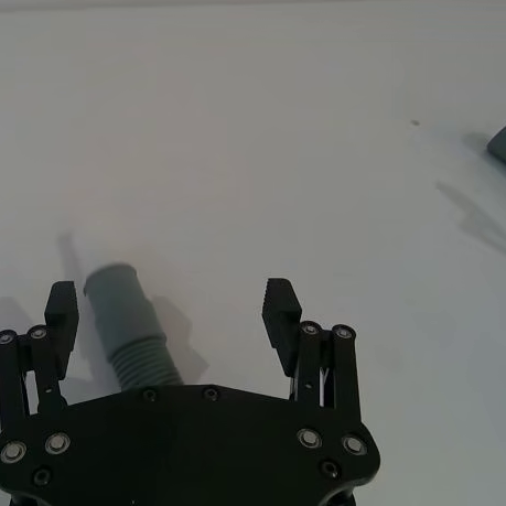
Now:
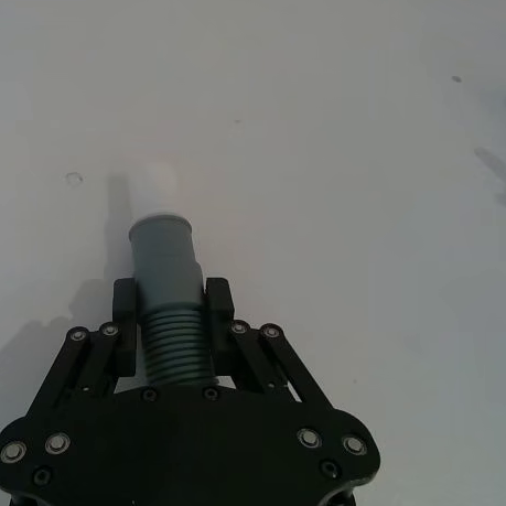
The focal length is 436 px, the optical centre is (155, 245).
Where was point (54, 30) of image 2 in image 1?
[60, 113]
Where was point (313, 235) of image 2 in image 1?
[294, 272]
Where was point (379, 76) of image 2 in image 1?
[344, 127]
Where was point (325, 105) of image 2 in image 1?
[298, 157]
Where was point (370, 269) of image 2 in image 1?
[348, 298]
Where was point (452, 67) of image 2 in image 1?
[409, 113]
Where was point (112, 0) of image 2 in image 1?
[108, 83]
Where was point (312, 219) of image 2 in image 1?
[293, 259]
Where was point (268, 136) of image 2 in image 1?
[249, 188]
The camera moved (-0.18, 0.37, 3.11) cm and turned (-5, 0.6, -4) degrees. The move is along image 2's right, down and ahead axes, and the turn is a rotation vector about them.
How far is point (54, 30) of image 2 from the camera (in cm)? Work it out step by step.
Same point in image 1: (60, 113)
Lens distortion: small
With the camera's turn undone = (60, 113) rotated by (5, -0.6, 4) degrees = (63, 63)
Shift in y = 63 − 30 = 33 px
Pixels from centre = 63 − 245 = -182 px
Depth = (focal length × move down − pixels from centre × move ahead) / shift = (436 × 0.37 − (-182) × 3.11) / 33 = (161.32 − (-566.02)) / 33 = 727.34 / 33 = 22.0 cm
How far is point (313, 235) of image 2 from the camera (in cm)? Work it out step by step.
Same point in image 1: (294, 272)
Lens distortion: small
With the camera's turn undone = (294, 272) rotated by (5, -0.6, 4) degrees = (288, 243)
Shift in x = 288 − 313 = -25 px
Pixels from centre = 288 − 155 = 133 px
Depth = (focal length × move right − pixels from centre × move ahead) / shift = (436 × (-0.18) − 133 × 3.11) / (-25) = (-78.48 − 413.63) / (-25) = -492.11 / (-25) = 19.7 cm
